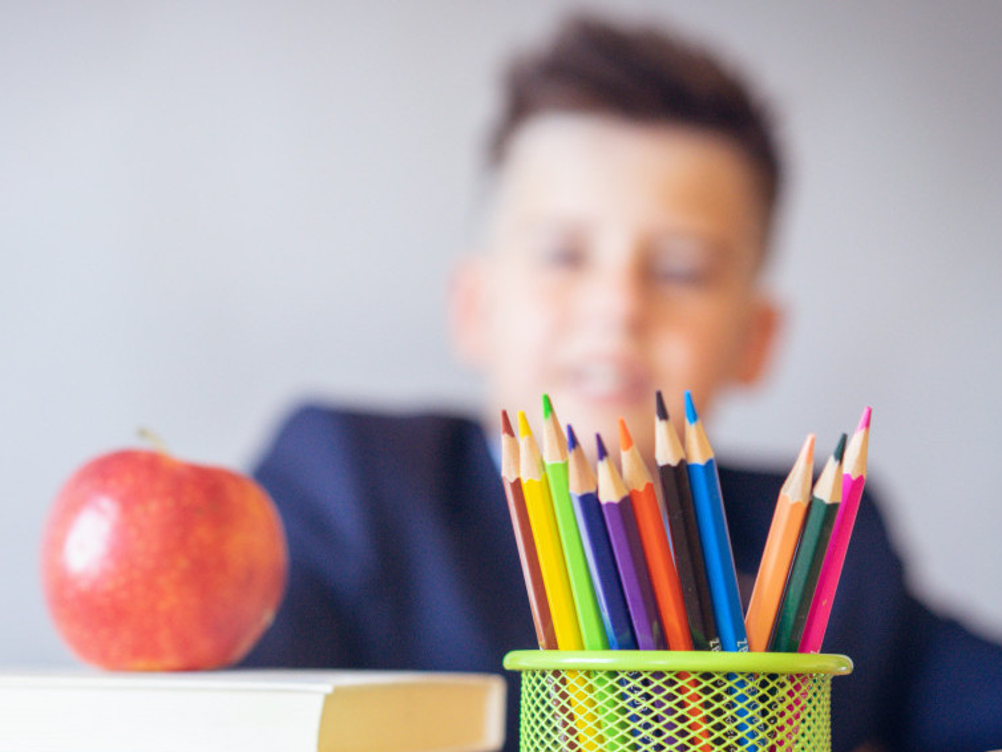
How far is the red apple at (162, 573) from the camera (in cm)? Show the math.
Opposite edges: (39, 558), (288, 558)
True size ≈ 9.6 cm
Size in pixels = 288 − 39 = 249 px
Focal length ≈ 1280 px
Distance from the camera = focal length × true size ÷ size in pixels = 1280 × 9.6 ÷ 249 = 49.3 cm
